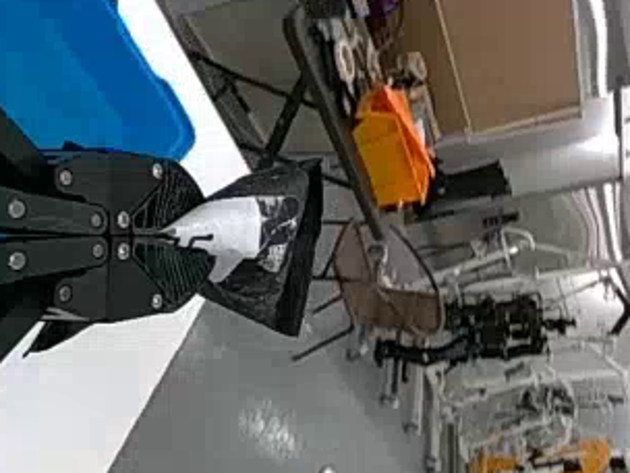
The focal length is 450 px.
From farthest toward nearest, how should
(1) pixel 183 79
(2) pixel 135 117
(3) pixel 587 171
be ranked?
1. (3) pixel 587 171
2. (1) pixel 183 79
3. (2) pixel 135 117

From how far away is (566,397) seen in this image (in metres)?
3.51

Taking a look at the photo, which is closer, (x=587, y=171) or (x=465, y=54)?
(x=465, y=54)

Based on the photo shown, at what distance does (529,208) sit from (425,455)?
8.734 ft

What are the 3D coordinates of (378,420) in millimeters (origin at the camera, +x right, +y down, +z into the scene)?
(448, 1288, 3134)

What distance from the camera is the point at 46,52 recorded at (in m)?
0.48

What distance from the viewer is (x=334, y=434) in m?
2.54

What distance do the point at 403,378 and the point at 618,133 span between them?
118.36 inches

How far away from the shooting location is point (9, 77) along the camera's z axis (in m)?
0.44

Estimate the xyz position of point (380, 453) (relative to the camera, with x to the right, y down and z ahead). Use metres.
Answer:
(0.449, 1.479, 3.044)

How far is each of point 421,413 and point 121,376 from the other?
3.83m

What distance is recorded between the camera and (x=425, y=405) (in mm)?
4092

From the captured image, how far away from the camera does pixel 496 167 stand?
4.88 metres

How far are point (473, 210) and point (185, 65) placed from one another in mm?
4553

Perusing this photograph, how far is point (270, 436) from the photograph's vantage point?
6.696 feet

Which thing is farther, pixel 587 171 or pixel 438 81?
pixel 587 171

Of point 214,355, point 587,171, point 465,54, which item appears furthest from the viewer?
point 587,171

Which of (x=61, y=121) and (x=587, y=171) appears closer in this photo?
(x=61, y=121)

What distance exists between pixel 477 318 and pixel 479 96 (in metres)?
1.77

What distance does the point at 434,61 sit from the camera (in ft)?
11.16

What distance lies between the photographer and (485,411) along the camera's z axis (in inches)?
186.82

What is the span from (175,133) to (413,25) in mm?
3252

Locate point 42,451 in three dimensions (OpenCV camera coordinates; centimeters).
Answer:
(-23.4, 18.5, 40.7)
